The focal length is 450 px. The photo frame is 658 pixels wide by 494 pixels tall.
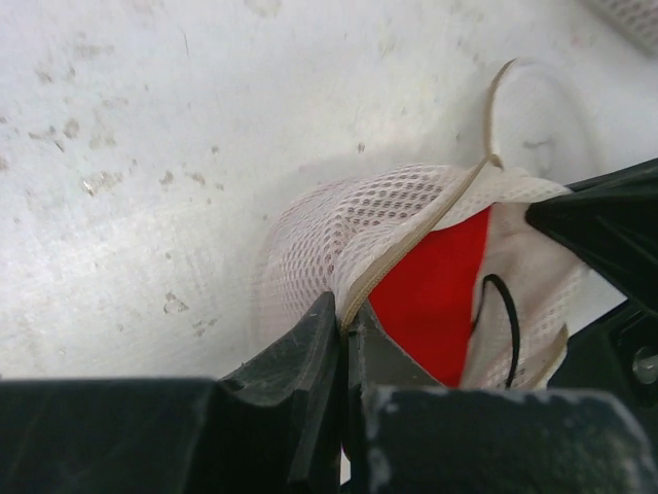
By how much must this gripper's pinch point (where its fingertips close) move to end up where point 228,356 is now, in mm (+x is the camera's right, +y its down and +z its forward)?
(-65, 46, 119)

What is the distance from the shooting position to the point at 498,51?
337mm

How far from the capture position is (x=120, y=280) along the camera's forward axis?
25.6 cm

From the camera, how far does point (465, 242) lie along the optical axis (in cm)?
23.8

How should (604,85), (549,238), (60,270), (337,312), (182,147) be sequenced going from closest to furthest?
(337,312), (549,238), (60,270), (182,147), (604,85)

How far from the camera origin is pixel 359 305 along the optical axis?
0.405 feet

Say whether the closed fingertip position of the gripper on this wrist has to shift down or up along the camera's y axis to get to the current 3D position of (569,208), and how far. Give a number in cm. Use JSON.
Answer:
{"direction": "up", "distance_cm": 3.8}

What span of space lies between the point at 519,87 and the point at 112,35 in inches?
11.21

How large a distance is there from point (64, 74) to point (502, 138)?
0.950 feet

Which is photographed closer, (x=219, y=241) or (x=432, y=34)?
(x=219, y=241)

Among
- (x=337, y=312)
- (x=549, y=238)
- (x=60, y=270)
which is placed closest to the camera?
(x=337, y=312)

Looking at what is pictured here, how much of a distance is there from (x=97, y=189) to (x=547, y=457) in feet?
0.90

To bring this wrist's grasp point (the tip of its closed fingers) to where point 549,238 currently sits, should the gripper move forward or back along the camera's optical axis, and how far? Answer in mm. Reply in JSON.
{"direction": "forward", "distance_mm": 78}

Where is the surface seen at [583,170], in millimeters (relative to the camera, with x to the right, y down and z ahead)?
(210, -63, 351)

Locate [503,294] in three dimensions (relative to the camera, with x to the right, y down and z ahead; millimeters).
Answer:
(101, 28, 249)

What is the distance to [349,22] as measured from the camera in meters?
0.31

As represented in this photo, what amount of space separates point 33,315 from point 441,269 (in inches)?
8.59

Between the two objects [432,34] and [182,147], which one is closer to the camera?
[182,147]

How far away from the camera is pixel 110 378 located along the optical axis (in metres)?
0.25

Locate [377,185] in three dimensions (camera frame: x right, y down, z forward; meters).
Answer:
(0.022, -0.027, 0.197)

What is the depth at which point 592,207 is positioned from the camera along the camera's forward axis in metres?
0.20

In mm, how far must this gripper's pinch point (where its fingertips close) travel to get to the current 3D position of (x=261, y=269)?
136

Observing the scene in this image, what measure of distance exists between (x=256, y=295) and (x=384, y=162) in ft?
0.41

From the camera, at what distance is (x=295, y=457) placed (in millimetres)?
61

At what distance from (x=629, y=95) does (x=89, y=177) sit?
425 mm

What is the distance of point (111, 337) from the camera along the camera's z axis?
253mm

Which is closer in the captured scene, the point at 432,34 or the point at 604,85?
the point at 432,34
